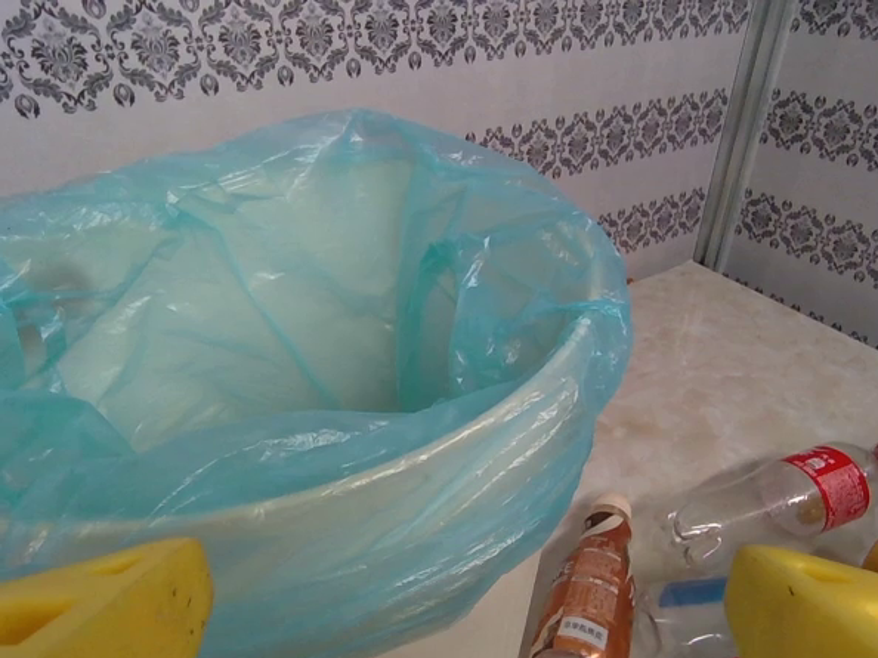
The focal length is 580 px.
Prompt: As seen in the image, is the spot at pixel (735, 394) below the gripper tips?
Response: no

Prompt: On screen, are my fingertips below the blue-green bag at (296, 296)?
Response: yes

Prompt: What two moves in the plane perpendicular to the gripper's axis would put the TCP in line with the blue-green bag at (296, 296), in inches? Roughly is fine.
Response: left 4 / down 2

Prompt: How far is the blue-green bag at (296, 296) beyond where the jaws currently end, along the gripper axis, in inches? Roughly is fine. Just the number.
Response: 10

